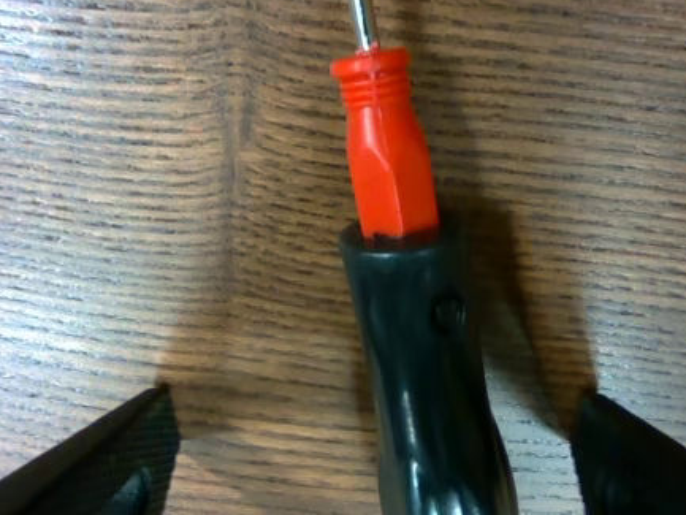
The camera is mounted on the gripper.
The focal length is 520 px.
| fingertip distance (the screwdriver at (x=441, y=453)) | 2.3 centimeters. |
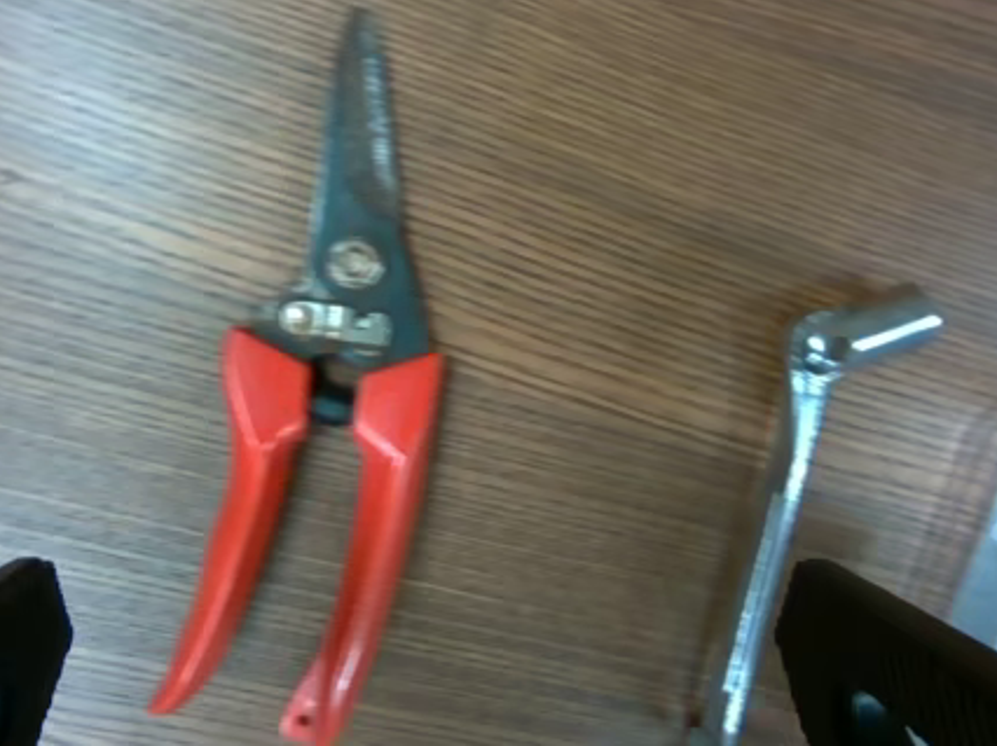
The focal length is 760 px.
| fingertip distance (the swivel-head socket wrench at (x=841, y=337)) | 13.7 centimeters. |
